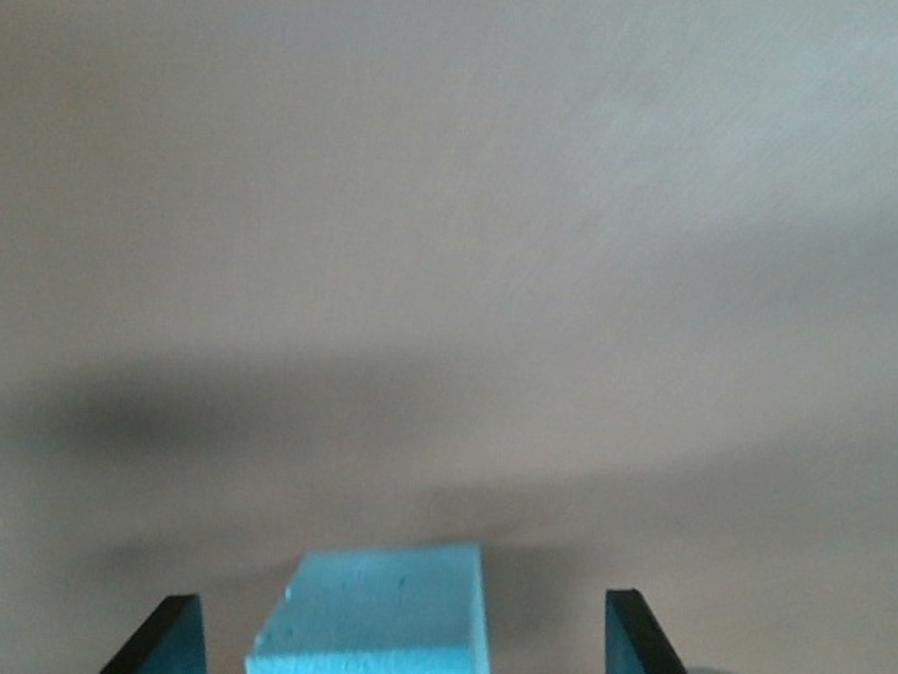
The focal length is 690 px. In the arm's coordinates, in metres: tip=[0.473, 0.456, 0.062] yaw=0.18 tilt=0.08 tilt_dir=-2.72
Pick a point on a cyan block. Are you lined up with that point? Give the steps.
Cyan block: pixel (374, 669)
Where the gripper would land: (432, 509)
Error right in the picture ~ -0.008 m
Error up in the picture ~ -0.018 m
Picture right, in the arm's axes = (cos(yaw), sin(yaw)) = (cos(0.18), sin(0.18)) = (0.984, 0.179)
Picture up, in the arm's axes = (-sin(yaw), cos(yaw)) = (-0.179, 0.984)
Move = error right * picture right + error up * picture up = -0.008 * (0.984, 0.179) + (-0.018) * (-0.179, 0.984) = (-0.005, -0.019) m
Target = tip + move = (0.473, 0.456) + (-0.005, -0.019) = (0.468, 0.437) m
Length of the move = sqrt((-0.005)**2 + (-0.019)**2) = 0.01965 m
Lined up (within 0.02 m)? 0.01965 < 0.02, so yes
